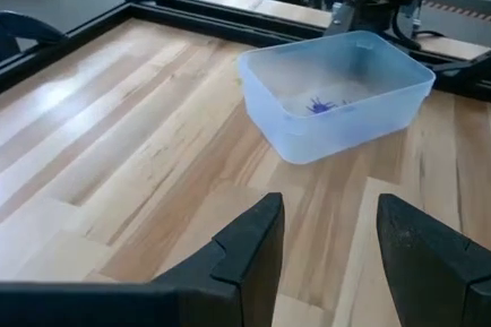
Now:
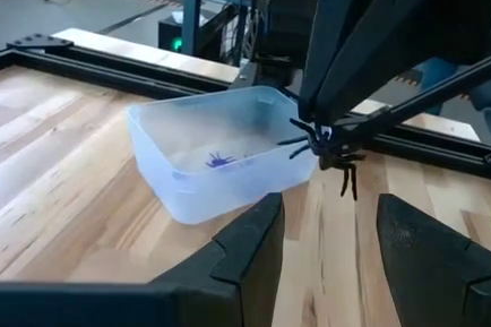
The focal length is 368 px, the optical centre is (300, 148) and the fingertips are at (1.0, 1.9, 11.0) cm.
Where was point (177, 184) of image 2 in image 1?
[287, 127]
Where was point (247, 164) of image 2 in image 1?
[349, 110]
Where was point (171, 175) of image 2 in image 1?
[283, 118]
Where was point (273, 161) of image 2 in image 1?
[373, 107]
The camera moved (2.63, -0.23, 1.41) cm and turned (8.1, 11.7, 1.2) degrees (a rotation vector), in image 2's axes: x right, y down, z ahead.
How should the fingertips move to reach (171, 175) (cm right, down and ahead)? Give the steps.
Same point in image 1: (283, 118)
Lens distortion: small
Without the rotation = (283, 118) rotated by (-8.1, -11.7, -1.2) degrees = (206, 171)
Disparity in x = 206 - 171 = 35 px
Pixels from centre = 206 - 300 = -94 px
Depth = (focal length * move right - pixels from centre * move ahead) / disparity = (368 * 2.63 - (-94) * 1.41) / 35 = (967.84 - (-132.54)) / 35 = 1100.38 / 35 = 31.4 cm
Right of the camera = (x - centre x) * depth / focal length = (171 - 300) * 31.4 / 368 = -11.0 cm
Down from the camera = (y - centre y) * depth / focal length = (175 - 148) * 31.4 / 368 = 2.3 cm
From the fingertips = (right, down, depth) - fingertips = (-11.0, 2.3, 31.4) - (1.0, 1.9, 11.0) = (-12.0, 0.4, 20.4) cm
Between the fingers? no
